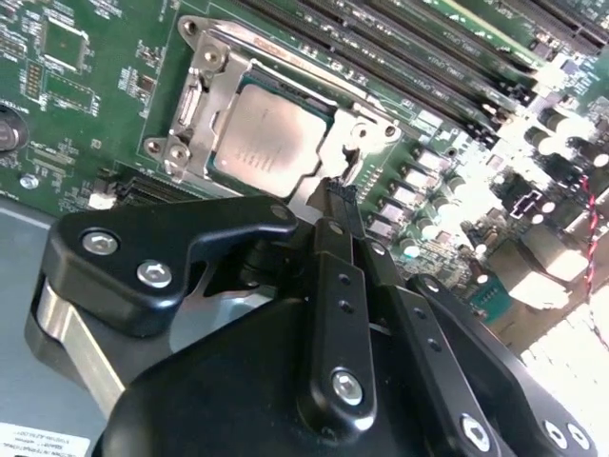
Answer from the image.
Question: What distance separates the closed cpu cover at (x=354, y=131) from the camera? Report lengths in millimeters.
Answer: 164 mm from the camera.

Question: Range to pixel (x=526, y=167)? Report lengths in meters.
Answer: Roughly 0.180 m from the viewpoint.

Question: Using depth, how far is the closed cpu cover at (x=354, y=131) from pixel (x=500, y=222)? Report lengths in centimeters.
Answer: Best guess: 9.6 cm.

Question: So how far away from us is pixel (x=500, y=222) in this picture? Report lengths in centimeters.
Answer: I'd estimate 19.7 cm.

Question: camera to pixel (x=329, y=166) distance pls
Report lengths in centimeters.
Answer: 17.3 cm or so.

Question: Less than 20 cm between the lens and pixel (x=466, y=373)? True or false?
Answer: True.

